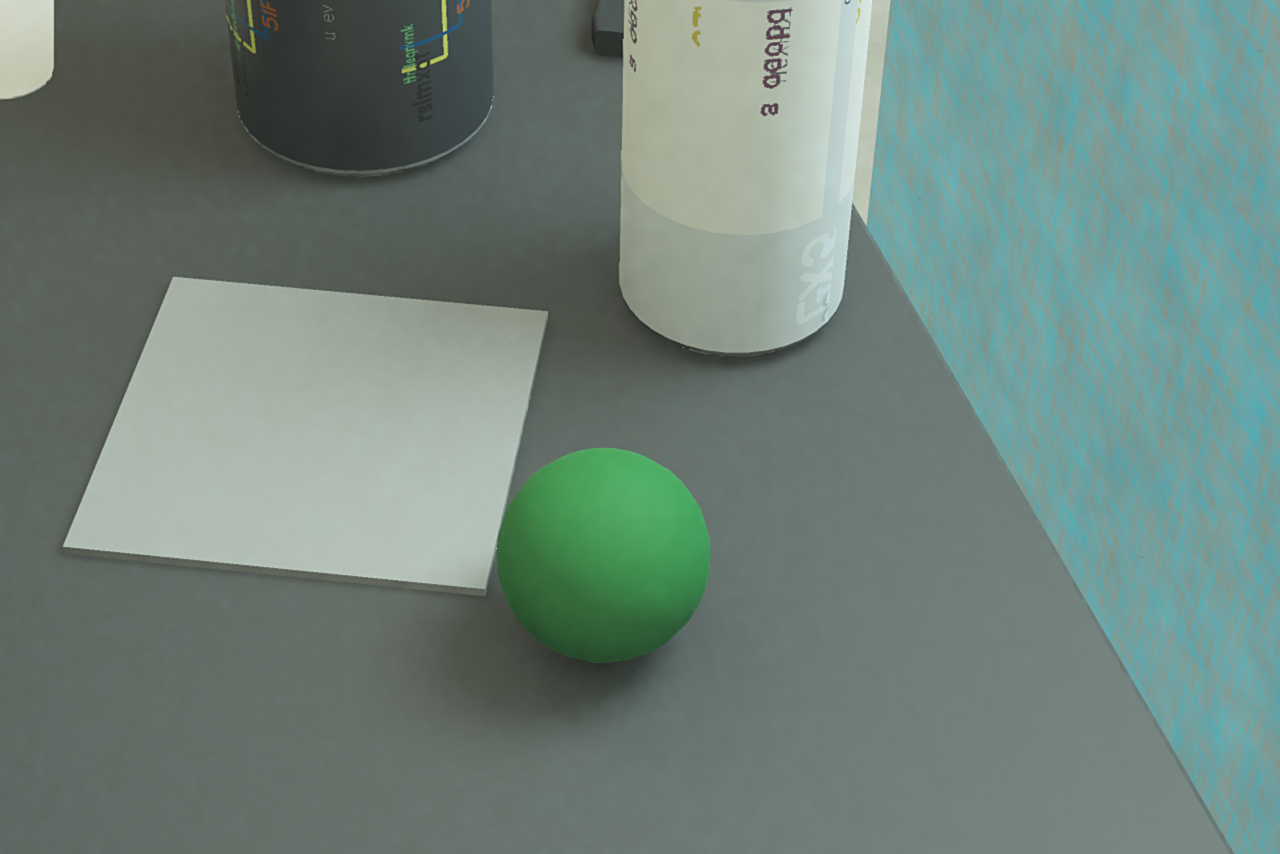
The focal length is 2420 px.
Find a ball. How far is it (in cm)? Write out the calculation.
Location: (603, 555)
Endpoints: (603, 448), (603, 662)
Apparent span = 662 - 448 = 214 px
Actual span ≈ 4.2 cm
Depth = focal length · actual span / apparent span = 2420 · 4.2 / 214 = 47.5 cm
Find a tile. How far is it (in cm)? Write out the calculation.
Location: (316, 437)
Endpoints: (117, 413), (516, 453)
Apparent span = √((516 - 117)² + (453 - 413)²) = 401 px
Actual span ≈ 9.0 cm
Depth = focal length · actual span / apparent span = 2420 · 9.0 / 401 = 54.3 cm
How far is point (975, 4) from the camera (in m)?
1.419
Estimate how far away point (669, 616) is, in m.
0.471
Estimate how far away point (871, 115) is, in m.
1.990
